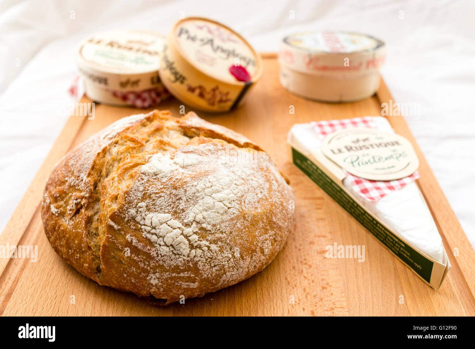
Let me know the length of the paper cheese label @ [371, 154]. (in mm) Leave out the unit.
84

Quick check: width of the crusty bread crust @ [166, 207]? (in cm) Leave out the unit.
17.9

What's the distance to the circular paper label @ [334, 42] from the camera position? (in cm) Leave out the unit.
74.4

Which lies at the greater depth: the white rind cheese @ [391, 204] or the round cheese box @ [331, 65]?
round cheese box

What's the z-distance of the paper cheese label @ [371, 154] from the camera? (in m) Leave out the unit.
0.588

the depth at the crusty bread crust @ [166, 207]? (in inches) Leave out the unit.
19.1

